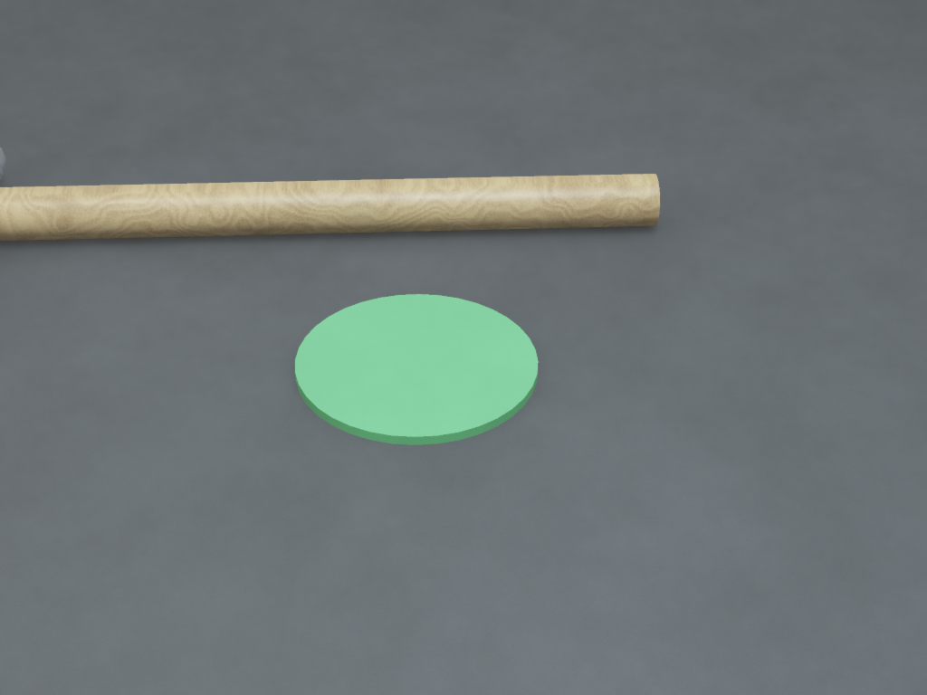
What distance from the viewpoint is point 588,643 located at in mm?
475

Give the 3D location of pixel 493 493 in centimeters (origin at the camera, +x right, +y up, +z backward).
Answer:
(1.1, -5.4, -53.5)

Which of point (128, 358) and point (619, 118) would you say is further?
point (619, 118)

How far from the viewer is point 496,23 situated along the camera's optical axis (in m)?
0.89

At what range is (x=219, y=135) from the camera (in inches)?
30.23

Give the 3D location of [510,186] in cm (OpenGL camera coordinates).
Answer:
(2.2, 7.5, -67.5)

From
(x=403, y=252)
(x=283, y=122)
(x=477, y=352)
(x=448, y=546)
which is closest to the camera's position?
(x=448, y=546)

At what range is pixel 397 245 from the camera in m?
0.68

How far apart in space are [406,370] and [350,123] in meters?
0.23

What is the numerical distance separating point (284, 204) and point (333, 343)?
0.09 m

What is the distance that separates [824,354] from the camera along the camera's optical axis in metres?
0.61

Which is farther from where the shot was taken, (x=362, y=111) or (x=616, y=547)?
(x=362, y=111)

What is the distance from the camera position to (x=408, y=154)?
75.3 centimetres

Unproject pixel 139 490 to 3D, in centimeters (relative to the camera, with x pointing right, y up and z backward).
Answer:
(-11.9, -5.3, -53.4)

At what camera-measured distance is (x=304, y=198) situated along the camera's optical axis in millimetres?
668

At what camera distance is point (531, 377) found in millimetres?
588

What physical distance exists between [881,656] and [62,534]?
0.931 ft

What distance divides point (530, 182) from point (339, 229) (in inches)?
3.60

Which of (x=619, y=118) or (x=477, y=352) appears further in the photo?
(x=619, y=118)

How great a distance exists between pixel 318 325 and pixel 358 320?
17 millimetres

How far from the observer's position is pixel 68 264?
2.170 ft

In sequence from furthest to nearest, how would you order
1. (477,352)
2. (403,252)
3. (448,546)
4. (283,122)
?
(283,122), (403,252), (477,352), (448,546)
